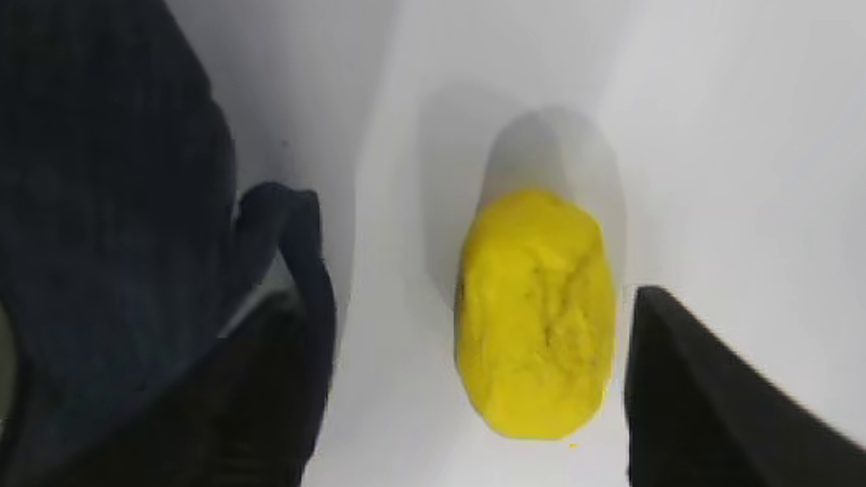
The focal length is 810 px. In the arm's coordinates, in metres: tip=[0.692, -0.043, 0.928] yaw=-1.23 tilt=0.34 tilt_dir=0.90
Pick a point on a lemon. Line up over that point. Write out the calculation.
Lemon: pixel (538, 308)
Spot straight below the gripper: (526, 208)
Offset right in the image: about 0.005 m
Offset up in the image: about -0.025 m
Image right, in the arm's axes = (cos(yaw), sin(yaw)) = (cos(-1.23), sin(-1.23)) = (0.334, -0.942)
Image up, in the arm's axes = (-sin(yaw), cos(yaw)) = (0.942, 0.334)
Move = offset right * image right + offset up * image up = 0.005 * (0.334, -0.942) + (-0.025) * (0.942, 0.334) = (-0.022, -0.013) m
Goal = tip + move = (0.692, -0.043) + (-0.022, -0.013) = (0.670, -0.056) m
Distance to move = sqrt((-0.022)^2 + (-0.013)^2) = 0.026 m
Lined up before moving (within 0.02 m)? 0.026 >= 0.02, so no
